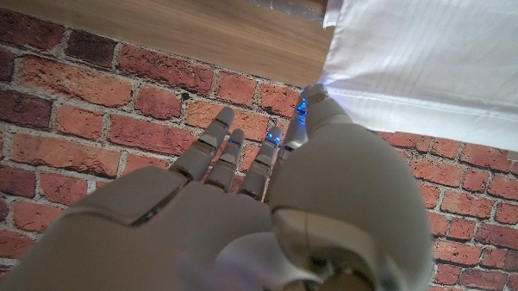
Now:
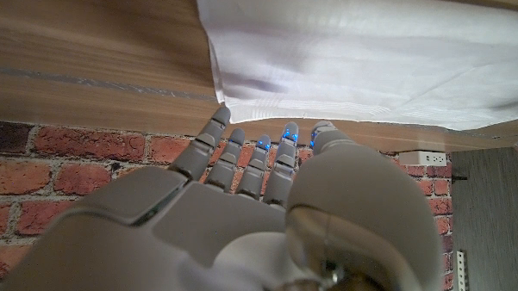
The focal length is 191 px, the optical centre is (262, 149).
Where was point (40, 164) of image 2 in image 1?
[124, 82]
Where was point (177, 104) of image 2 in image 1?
[268, 24]
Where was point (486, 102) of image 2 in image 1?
out of view
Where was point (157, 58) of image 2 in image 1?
out of view
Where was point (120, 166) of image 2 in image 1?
[189, 97]
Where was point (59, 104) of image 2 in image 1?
[143, 14]
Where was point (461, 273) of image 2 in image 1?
out of view
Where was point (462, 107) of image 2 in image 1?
out of view
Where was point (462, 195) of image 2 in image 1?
out of view
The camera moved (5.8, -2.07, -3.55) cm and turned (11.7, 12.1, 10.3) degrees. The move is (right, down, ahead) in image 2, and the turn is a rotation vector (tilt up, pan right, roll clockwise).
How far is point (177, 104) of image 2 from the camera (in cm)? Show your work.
Same point in image 1: (268, 24)
Lens distortion: small, but non-square pixels can throw off triangulation
Depth by eye ≈ 26.3 cm
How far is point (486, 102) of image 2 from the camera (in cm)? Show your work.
Same point in image 1: out of view, so can't triangulate
Depth by eye ≈ 23.2 cm
